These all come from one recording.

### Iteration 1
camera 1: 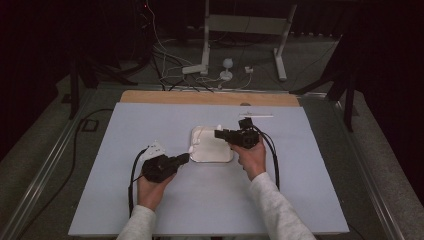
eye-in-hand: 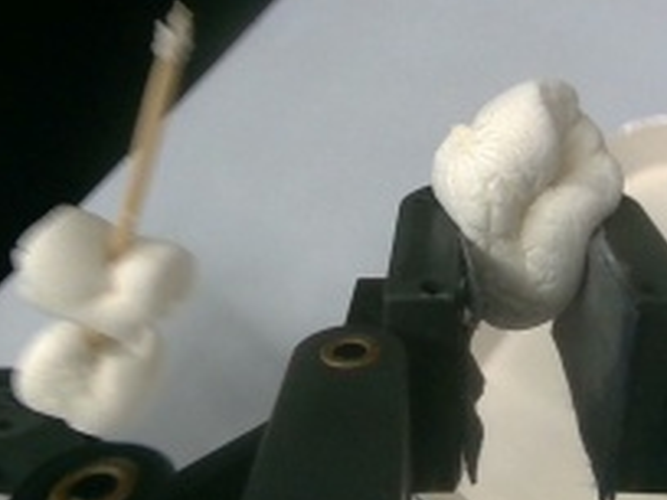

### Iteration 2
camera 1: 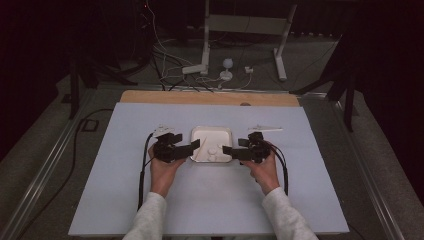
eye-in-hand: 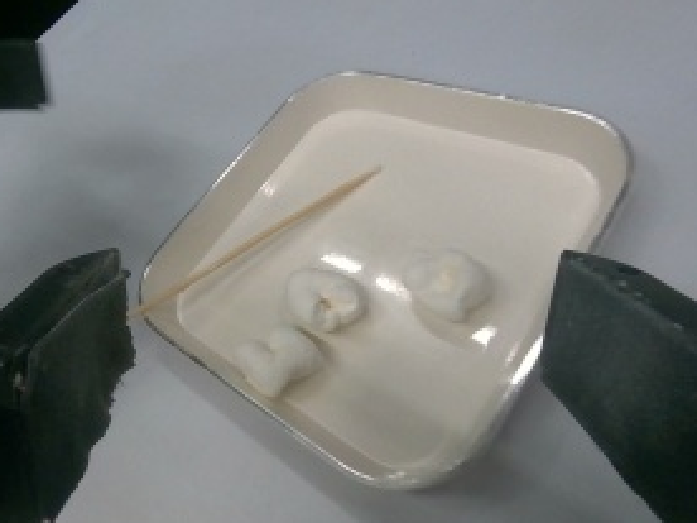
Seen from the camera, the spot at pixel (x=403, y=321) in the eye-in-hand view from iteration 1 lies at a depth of 7.7 cm.
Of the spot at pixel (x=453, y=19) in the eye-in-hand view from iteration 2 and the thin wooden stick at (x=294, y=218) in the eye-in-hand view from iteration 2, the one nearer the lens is the thin wooden stick at (x=294, y=218) in the eye-in-hand view from iteration 2.
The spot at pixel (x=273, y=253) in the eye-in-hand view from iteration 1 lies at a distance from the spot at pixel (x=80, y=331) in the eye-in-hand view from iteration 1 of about 19.8 cm.
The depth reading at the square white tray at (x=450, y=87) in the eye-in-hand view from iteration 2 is 23.4 cm.
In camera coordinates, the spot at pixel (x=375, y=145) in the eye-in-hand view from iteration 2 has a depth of 25.3 cm.
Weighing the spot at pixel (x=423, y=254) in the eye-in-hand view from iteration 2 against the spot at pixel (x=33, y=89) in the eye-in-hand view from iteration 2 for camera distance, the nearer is the spot at pixel (x=33, y=89) in the eye-in-hand view from iteration 2.
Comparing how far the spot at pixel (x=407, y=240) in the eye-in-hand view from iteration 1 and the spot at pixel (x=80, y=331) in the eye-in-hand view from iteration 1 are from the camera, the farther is the spot at pixel (x=80, y=331) in the eye-in-hand view from iteration 1.
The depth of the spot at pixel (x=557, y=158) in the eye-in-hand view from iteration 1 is 9.0 cm.
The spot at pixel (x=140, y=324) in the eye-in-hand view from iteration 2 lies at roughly 23.5 cm from the camera.
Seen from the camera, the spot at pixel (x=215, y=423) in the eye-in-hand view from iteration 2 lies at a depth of 19.9 cm.
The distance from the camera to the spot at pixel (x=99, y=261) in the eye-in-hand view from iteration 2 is 8.8 cm.
